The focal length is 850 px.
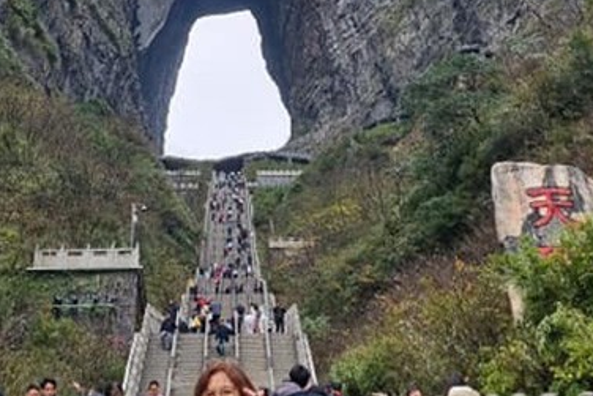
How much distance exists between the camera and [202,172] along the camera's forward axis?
61686mm

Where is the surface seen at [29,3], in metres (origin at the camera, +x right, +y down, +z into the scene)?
(-14.09, -10.17, 44.88)

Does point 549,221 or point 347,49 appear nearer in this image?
point 549,221

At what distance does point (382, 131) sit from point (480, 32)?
7517 millimetres

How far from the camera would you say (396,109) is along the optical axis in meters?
52.5

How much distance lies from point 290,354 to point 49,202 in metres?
11.2

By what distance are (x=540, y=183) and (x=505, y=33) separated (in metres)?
32.3

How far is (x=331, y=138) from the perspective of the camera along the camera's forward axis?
61376mm

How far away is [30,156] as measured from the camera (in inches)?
1175

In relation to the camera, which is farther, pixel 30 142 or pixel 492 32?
pixel 492 32

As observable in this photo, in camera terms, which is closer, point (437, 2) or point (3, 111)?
point (3, 111)

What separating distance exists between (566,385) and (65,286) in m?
19.6

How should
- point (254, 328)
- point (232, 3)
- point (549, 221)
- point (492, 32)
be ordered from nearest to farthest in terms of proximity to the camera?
point (549, 221) < point (254, 328) < point (492, 32) < point (232, 3)

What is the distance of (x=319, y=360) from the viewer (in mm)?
25533

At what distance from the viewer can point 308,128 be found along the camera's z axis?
67.3 meters

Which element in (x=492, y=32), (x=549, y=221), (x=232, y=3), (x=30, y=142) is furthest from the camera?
(x=232, y=3)

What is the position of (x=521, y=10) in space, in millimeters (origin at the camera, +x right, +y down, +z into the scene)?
(11286, -9374, 44375)

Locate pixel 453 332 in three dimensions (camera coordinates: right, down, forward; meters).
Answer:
(2.28, 1.96, 12.31)

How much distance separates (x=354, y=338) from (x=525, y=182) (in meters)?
11.1

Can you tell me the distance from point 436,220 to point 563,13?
1660 cm

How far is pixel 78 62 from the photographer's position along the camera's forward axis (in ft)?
171

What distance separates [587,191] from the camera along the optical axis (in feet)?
47.4

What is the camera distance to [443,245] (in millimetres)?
24505
